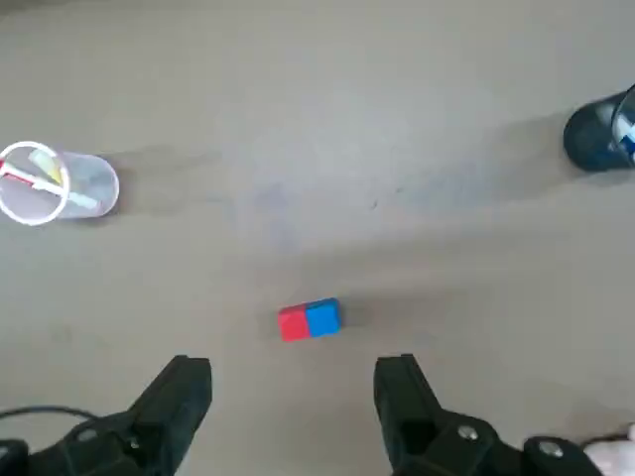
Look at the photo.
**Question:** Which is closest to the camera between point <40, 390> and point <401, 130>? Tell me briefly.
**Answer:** Should be point <401, 130>.

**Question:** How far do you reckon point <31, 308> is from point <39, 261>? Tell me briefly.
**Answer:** Roughly 71 millimetres in a straight line.

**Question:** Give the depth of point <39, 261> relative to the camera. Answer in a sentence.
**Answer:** Its depth is about 532 millimetres.

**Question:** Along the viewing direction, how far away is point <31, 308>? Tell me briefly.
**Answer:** Roughly 540 millimetres from the viewpoint.

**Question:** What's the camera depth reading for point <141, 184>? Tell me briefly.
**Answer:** Depth: 507 millimetres.

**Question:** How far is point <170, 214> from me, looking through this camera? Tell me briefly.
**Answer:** About 507 millimetres.

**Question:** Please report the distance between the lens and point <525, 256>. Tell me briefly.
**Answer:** Around 472 millimetres.

